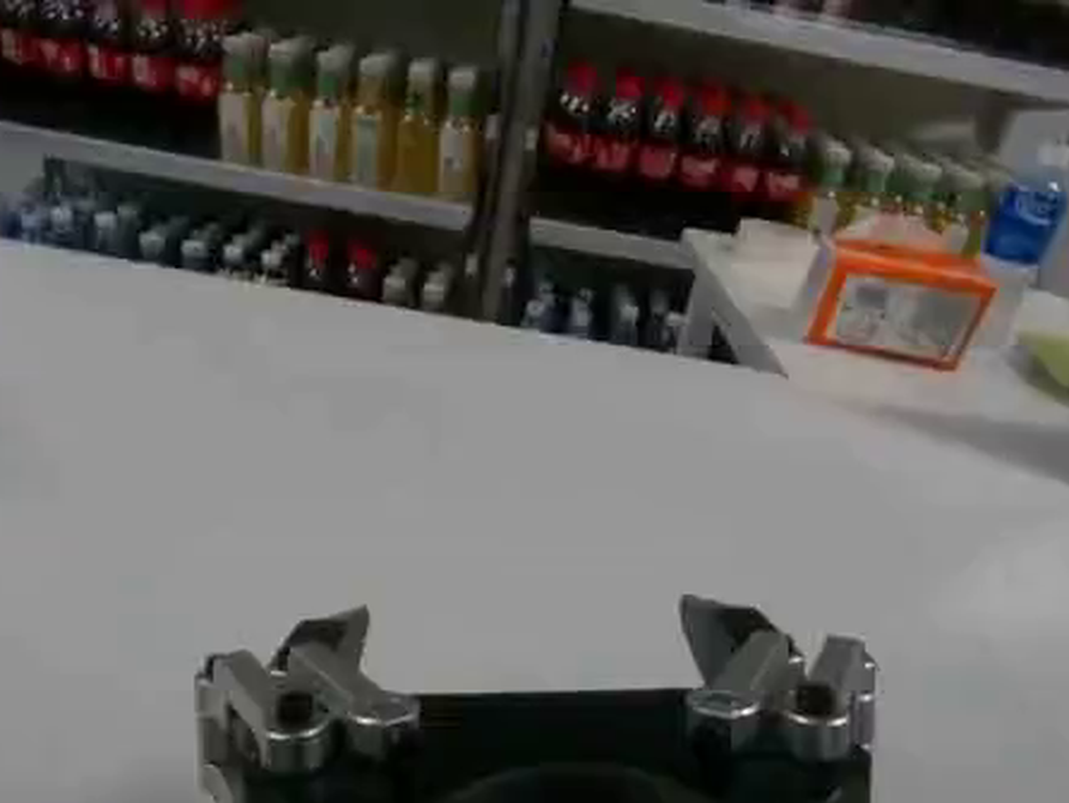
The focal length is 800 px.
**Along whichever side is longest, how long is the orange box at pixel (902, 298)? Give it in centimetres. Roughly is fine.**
Maybe 16 cm.

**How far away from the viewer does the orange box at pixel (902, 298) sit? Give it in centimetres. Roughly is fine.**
72 cm from the camera.

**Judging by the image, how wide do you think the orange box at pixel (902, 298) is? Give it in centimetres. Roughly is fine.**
Approximately 10 cm.

